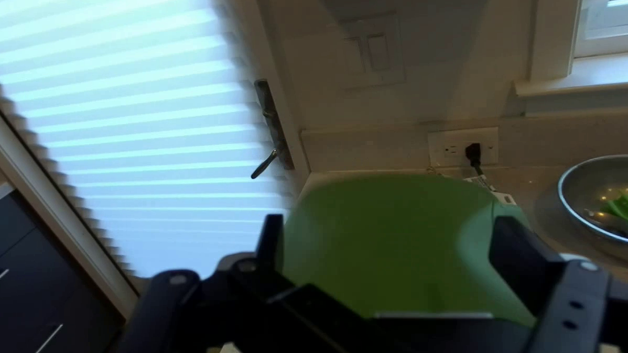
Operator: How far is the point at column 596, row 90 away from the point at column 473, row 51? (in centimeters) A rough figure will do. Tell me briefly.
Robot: Just about 19 centimetres.
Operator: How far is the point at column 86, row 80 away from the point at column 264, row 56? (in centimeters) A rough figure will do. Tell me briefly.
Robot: Just about 52 centimetres.
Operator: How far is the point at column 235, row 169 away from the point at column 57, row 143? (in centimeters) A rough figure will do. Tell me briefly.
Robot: Just about 58 centimetres.
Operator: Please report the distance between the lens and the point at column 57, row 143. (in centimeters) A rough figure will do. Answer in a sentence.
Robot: Its depth is about 115 centimetres.
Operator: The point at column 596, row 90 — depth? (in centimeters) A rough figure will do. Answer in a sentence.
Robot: I'd say 58 centimetres.
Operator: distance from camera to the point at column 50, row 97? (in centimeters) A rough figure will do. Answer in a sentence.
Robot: That's 104 centimetres.
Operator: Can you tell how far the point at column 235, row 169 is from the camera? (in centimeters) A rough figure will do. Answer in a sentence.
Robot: The camera is 101 centimetres from the point at column 235, row 169.
